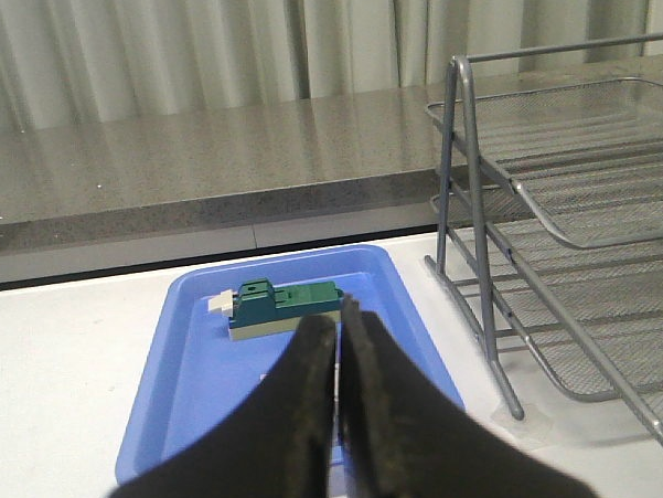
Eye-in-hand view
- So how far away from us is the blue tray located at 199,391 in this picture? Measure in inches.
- 20.3 in
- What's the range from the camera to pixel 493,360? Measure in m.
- 0.481 m
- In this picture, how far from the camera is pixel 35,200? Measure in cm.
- 78.5 cm
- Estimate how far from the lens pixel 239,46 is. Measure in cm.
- 122.2 cm
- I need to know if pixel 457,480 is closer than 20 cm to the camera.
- Yes
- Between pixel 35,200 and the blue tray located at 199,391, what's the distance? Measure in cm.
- 45.2 cm
